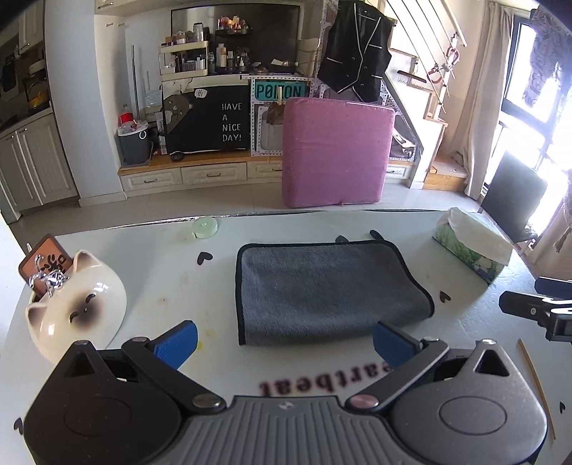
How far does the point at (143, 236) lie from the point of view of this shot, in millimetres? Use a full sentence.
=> The point at (143, 236) appears at a camera distance of 470 mm.
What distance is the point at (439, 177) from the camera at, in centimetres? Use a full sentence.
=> The estimated depth of the point at (439, 177) from the camera is 211.6 cm.
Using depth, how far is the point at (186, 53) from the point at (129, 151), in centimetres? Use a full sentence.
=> The straight-line distance between the point at (186, 53) and the point at (129, 151) is 80.9 cm.
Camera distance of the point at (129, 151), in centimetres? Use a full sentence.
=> From the lens, the point at (129, 151) is about 158.9 cm away.
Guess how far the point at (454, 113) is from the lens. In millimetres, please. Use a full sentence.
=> From where the picture was taken, the point at (454, 113) is about 2053 mm away.
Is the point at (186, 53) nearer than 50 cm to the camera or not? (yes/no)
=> No
